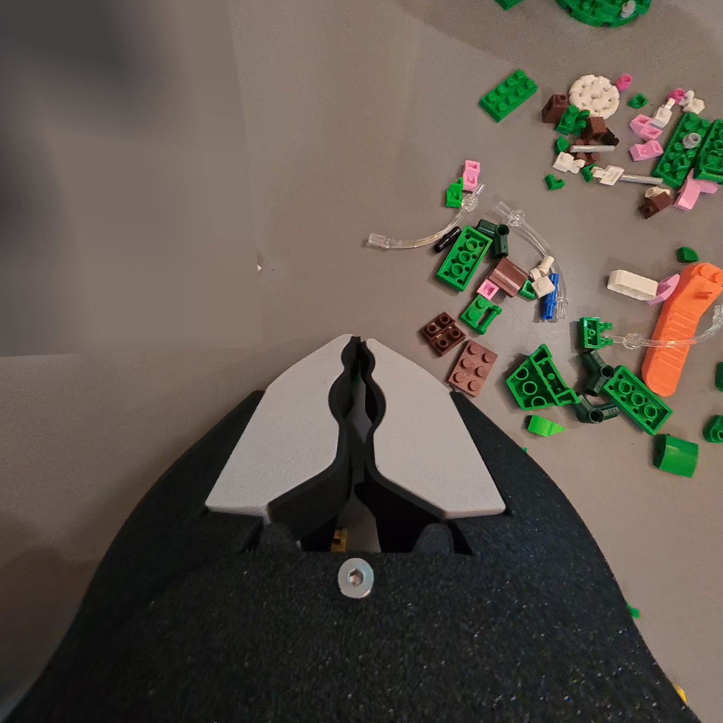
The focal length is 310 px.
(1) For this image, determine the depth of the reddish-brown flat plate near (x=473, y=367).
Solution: About 15.1cm.
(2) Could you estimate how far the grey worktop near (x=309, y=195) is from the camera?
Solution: About 16.4cm.
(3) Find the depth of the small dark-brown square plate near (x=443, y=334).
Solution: About 15.4cm.
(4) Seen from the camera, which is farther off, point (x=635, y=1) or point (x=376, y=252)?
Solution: Point (x=635, y=1).
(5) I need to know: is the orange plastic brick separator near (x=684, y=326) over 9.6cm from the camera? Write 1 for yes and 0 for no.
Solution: 1
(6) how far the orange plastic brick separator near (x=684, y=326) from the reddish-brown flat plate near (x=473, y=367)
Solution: About 11.1cm.
